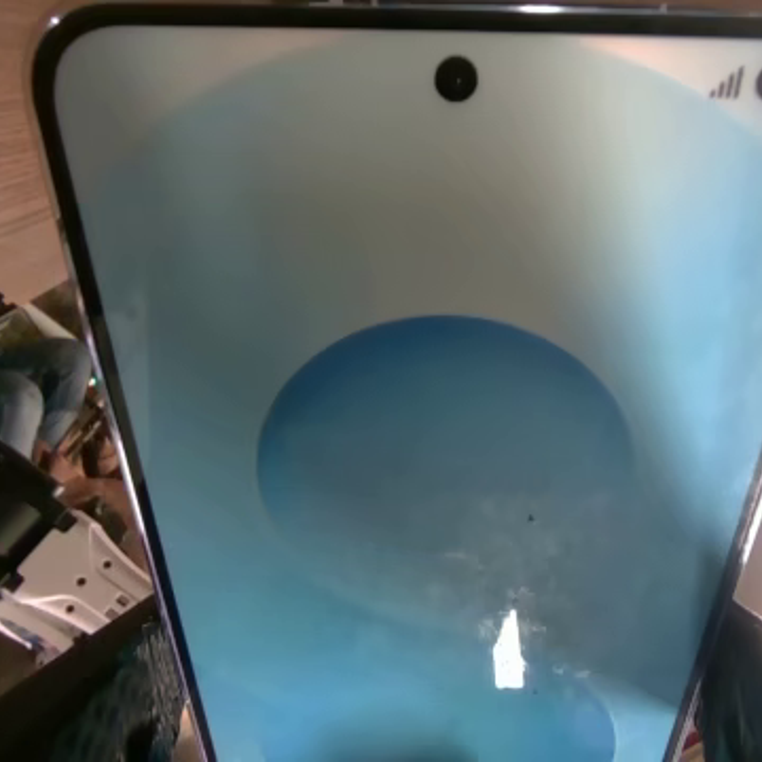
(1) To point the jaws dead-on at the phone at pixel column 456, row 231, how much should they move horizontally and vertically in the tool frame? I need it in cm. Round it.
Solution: 0 cm right / 6 cm up
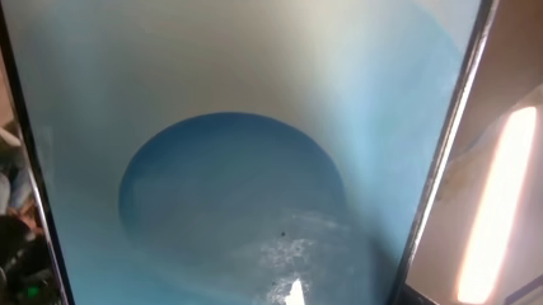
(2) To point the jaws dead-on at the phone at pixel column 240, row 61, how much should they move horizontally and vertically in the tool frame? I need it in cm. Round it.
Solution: 0 cm right / 6 cm up
